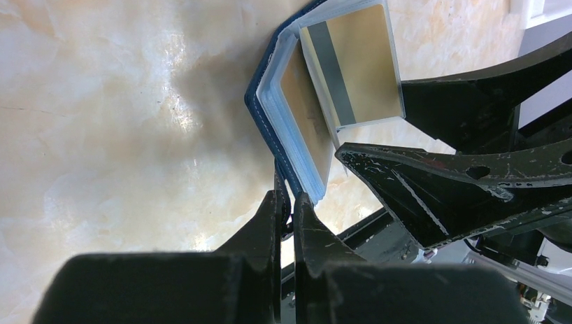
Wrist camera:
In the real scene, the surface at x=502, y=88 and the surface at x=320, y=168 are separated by 122 mm, point to point.
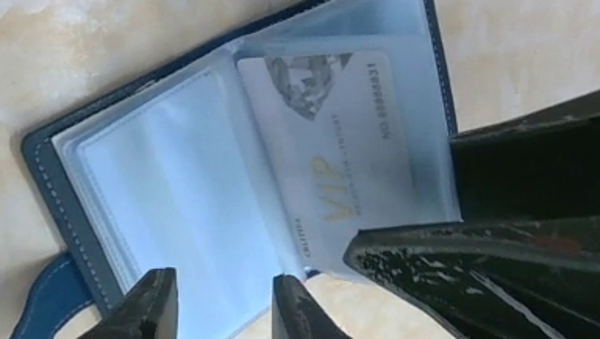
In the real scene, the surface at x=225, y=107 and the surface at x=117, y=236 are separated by 55 mm, point to point.
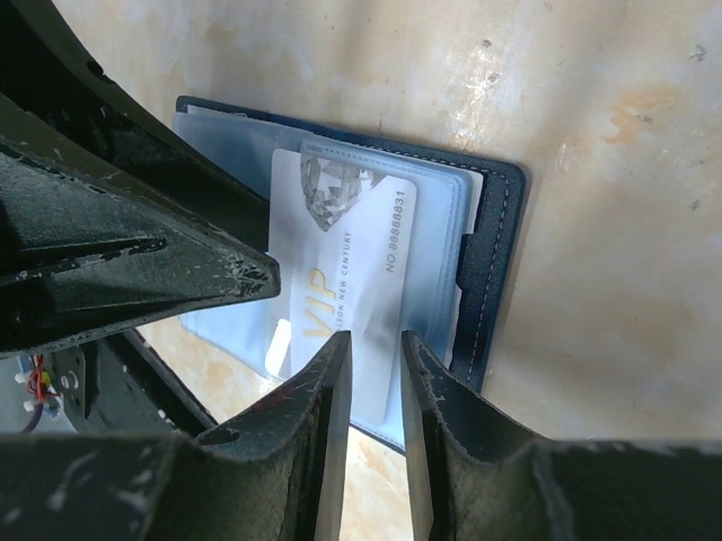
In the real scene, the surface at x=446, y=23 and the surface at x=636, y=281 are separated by 82 mm, point to point.
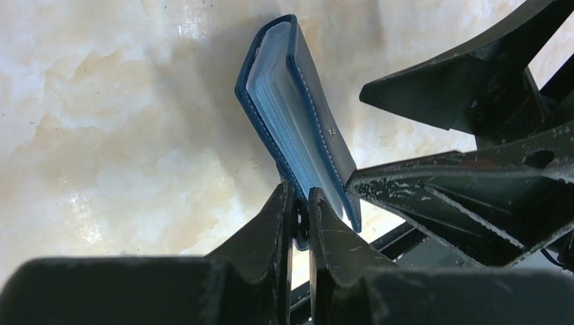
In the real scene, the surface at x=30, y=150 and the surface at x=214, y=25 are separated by 99 mm, point to point.
